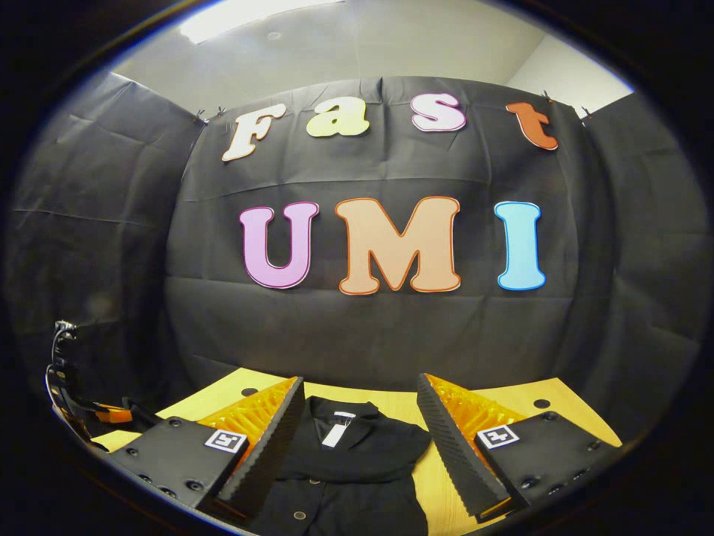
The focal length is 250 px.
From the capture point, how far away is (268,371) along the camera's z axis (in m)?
0.765

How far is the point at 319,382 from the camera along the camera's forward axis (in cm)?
72.5

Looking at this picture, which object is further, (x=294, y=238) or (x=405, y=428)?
(x=294, y=238)

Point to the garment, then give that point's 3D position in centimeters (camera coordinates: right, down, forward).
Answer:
(345, 461), at (-2.2, 43.1, 33.5)

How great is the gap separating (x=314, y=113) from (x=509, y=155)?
717mm

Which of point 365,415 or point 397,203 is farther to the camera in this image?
point 397,203

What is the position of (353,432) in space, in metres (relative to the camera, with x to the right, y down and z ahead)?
(-0.006, 0.420, 0.438)

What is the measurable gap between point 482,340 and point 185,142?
1.563 meters

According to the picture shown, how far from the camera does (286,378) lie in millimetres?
747

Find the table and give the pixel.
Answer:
(568, 405)

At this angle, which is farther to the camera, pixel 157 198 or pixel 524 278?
pixel 157 198

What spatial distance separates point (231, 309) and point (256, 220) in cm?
36.8

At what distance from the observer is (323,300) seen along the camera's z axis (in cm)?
72.6

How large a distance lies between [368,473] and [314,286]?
59.2 cm

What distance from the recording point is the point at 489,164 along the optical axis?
0.639m

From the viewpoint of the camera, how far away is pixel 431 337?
663 millimetres

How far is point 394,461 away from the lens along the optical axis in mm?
331

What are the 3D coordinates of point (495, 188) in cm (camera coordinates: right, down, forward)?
(42.5, -28.9, 63.7)

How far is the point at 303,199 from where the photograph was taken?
74.7cm
